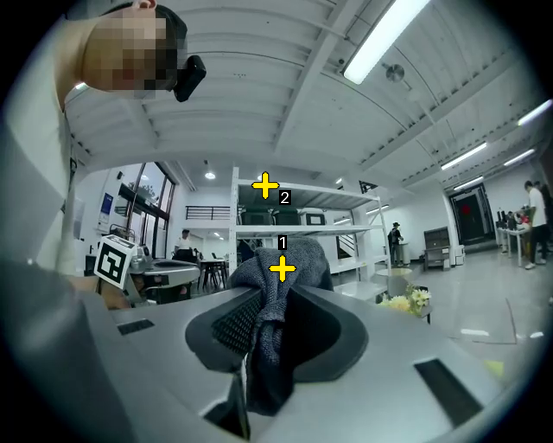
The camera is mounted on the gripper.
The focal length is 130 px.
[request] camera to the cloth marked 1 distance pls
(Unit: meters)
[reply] 0.10 meters
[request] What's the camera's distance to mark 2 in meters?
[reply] 1.19 meters
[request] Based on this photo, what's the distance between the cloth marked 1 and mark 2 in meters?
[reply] 1.15 meters
